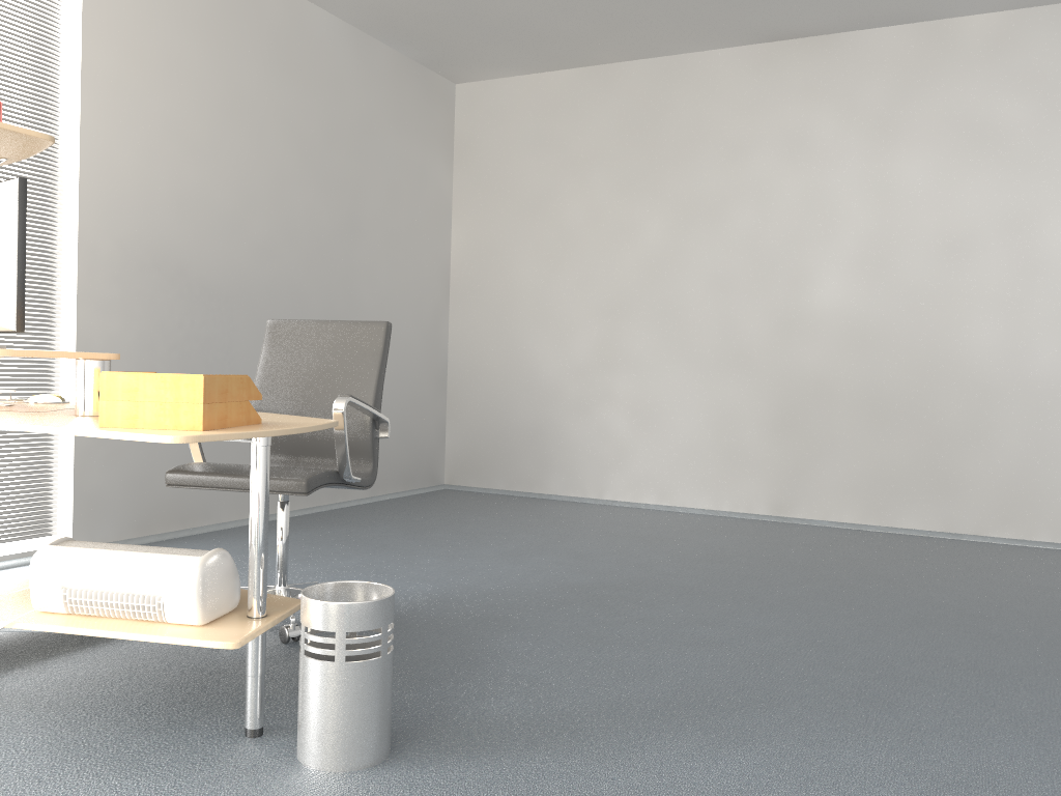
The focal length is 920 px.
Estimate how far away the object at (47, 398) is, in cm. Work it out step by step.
Edge pixels: (26, 399), (67, 399)
Real size ≈ 12.9 cm
Size in pixels = 67 - 26 = 41 px
Depth = focal length · real size / size in pixels = 920 · 12.9 / 41 = 289.5 cm
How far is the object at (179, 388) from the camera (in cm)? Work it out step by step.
Edge pixels: (95, 385), (258, 390)
Real size ≈ 36.5 cm
Size in pixels = √((258 - 95)² + (390 - 385)²) = 163 px
Depth = focal length · real size / size in pixels = 920 · 36.5 / 163 = 206.0 cm
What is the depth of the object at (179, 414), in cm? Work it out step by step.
Edge pixels: (98, 415), (259, 416)
Real size ≈ 36.1 cm
Size in pixels = √((259 - 98)² + (416 - 415)²) = 161 px
Depth = focal length · real size / size in pixels = 920 · 36.1 / 161 = 206.3 cm
